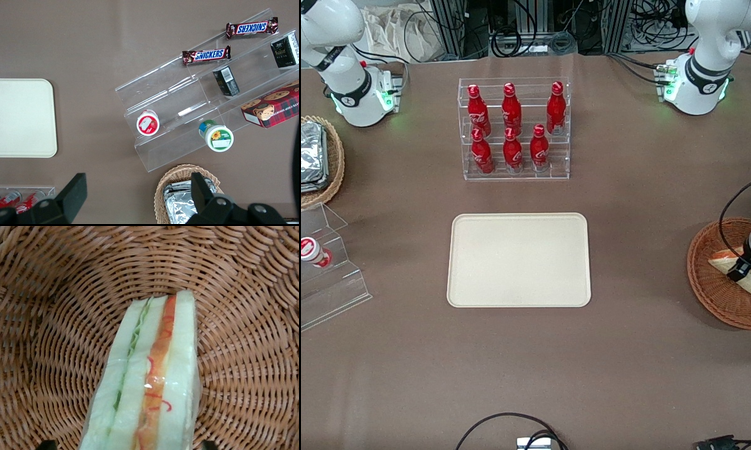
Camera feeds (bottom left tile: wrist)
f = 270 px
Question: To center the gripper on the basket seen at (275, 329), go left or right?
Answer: right

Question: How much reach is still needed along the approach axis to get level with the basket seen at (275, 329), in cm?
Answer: 4.0 cm

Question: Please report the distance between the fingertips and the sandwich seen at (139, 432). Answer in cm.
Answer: 4.5 cm

